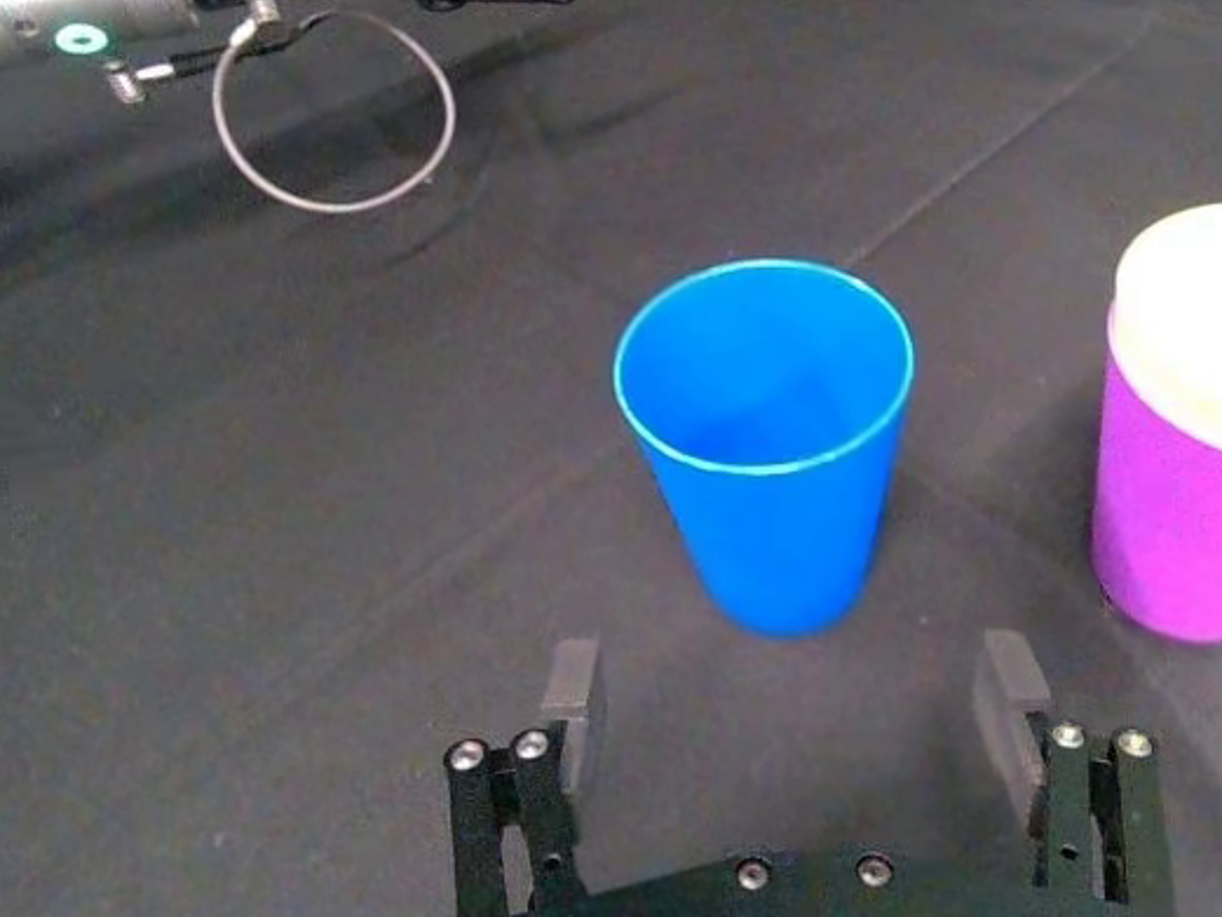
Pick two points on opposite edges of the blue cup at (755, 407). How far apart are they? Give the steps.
Real size ~ 8.8 cm
Endpoints: (714, 600), (787, 261)
Size in pixels = sqrt((787 - 714)**2 + (600 - 261)**2) = 347 px
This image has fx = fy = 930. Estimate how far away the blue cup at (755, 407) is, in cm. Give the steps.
Distance from the camera = focal length * real size / size in pixels = 930 * 8.8 / 347 = 23.6 cm
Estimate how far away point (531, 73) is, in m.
0.476
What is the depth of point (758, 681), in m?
0.234
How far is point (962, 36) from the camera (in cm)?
45.8
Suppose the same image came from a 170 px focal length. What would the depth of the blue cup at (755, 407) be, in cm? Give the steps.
Distance from the camera = focal length * real size / size in pixels = 170 * 8.8 / 347 = 4.3 cm
